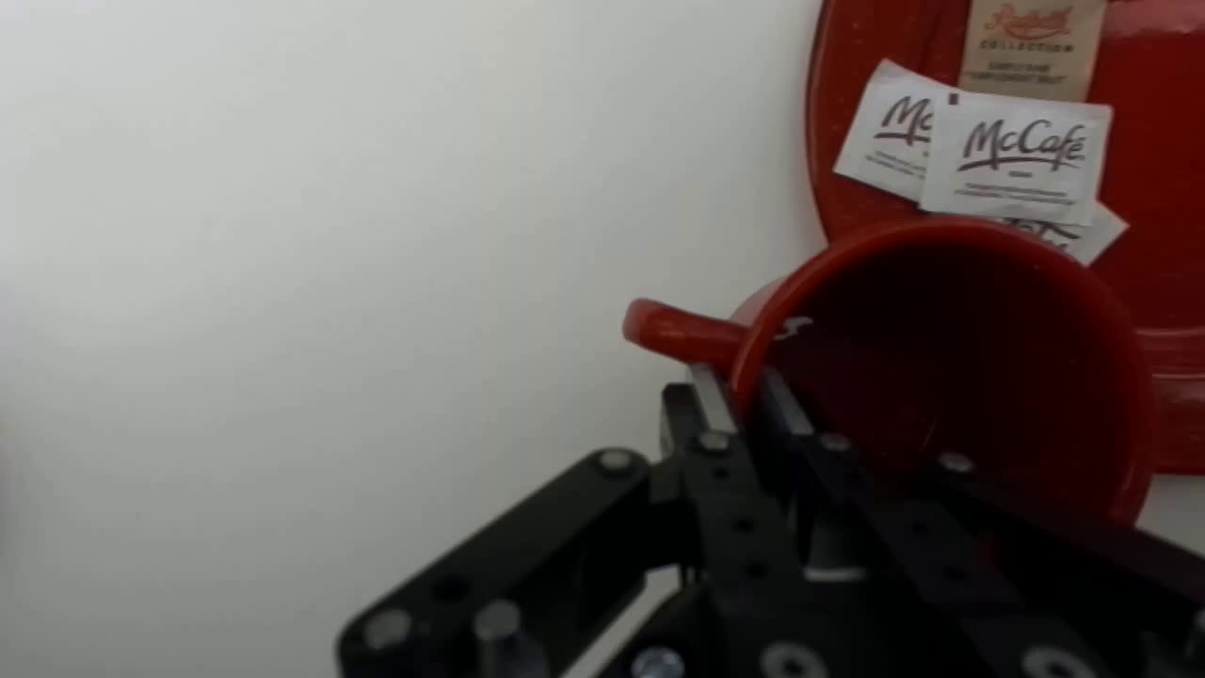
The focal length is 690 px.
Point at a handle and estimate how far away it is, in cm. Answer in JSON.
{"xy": [674, 324], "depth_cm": 17.1}
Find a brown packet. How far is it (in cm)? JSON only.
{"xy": [1032, 57], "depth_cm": 23.9}
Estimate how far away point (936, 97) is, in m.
0.240
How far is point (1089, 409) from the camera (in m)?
0.157
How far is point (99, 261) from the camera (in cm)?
32.0
